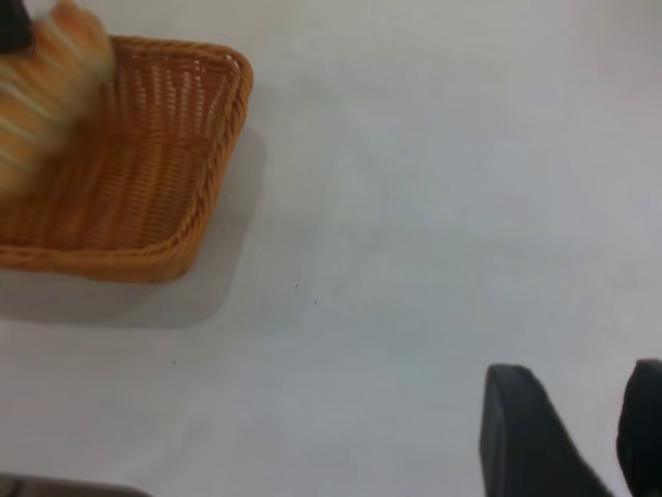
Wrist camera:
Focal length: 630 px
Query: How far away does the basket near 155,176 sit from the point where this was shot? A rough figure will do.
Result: Maybe 0.50 m.
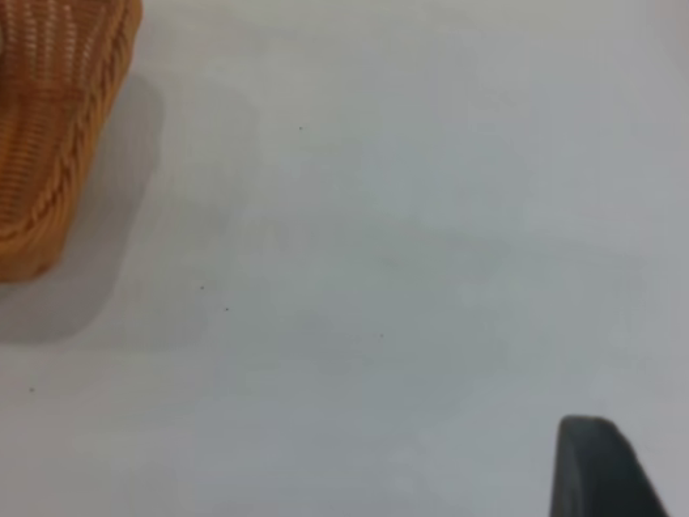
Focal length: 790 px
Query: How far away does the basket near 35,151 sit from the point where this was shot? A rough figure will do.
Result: Maybe 0.48 m.
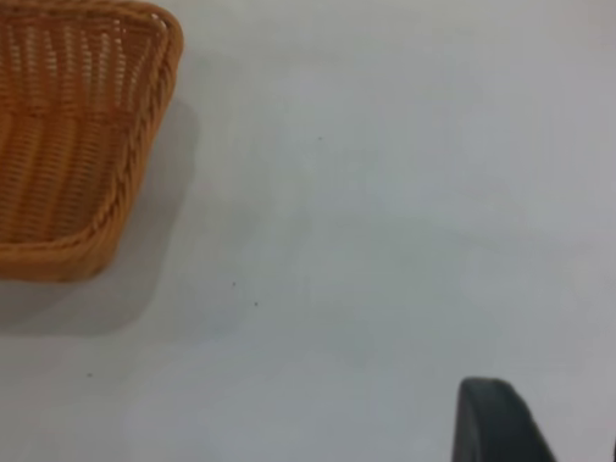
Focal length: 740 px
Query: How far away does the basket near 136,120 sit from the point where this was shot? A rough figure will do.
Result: Maybe 0.43 m.
